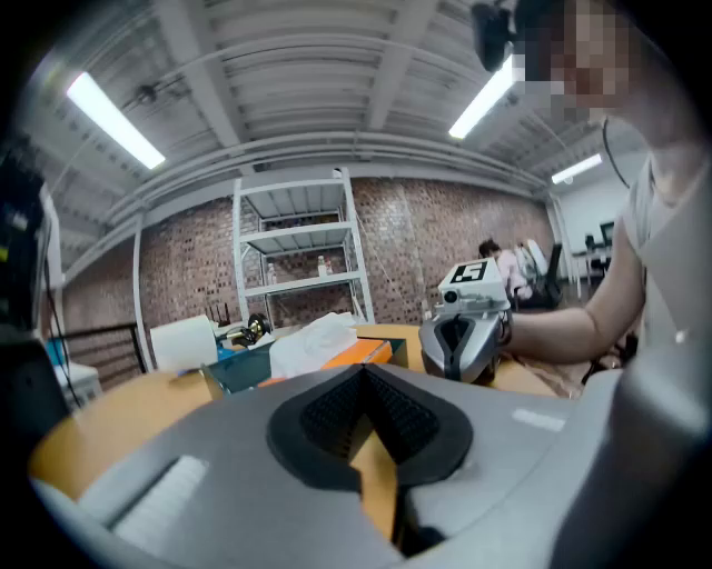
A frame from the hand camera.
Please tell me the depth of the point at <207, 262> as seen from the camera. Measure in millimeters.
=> It's about 1520 millimeters away.
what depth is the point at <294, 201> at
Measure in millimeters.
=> Maybe 1411 millimeters.
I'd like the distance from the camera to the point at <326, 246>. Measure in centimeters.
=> Estimated at 176.9 centimeters.
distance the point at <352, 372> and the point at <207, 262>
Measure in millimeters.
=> ~2230 millimeters
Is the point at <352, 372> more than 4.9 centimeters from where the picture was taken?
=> yep
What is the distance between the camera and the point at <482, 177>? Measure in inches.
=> Looks like 87.1 inches.
